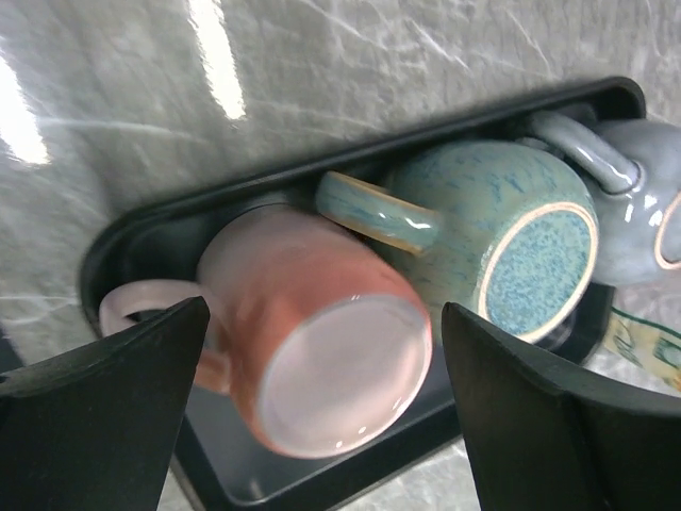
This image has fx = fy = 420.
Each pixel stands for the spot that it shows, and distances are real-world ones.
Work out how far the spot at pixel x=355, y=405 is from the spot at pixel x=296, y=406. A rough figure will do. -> approx. 24 millimeters
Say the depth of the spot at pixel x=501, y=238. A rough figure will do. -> approx. 166 millimeters
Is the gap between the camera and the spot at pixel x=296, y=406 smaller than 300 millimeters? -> yes
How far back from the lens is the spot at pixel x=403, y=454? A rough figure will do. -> approx. 310 millimeters
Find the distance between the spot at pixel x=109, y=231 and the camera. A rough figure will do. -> approx. 181 millimeters
